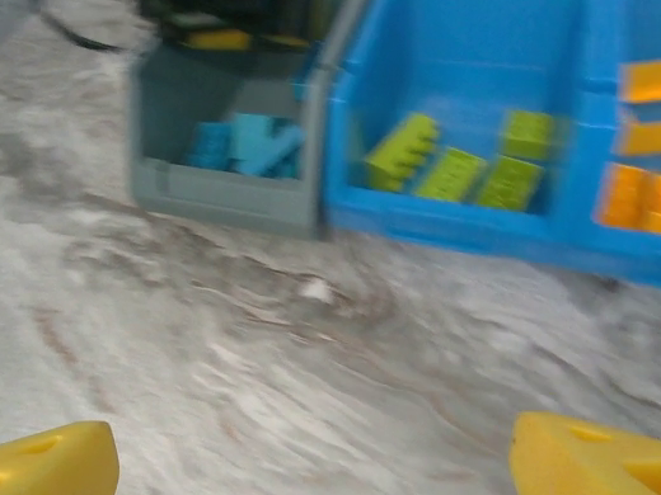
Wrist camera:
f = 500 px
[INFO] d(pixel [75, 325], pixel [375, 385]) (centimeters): 23.2
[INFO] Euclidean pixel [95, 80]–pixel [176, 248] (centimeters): 27.8
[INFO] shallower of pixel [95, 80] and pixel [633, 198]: pixel [633, 198]
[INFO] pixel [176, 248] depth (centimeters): 39.9
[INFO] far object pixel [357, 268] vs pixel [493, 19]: pixel [493, 19]
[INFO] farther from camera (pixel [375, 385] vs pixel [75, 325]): pixel [75, 325]
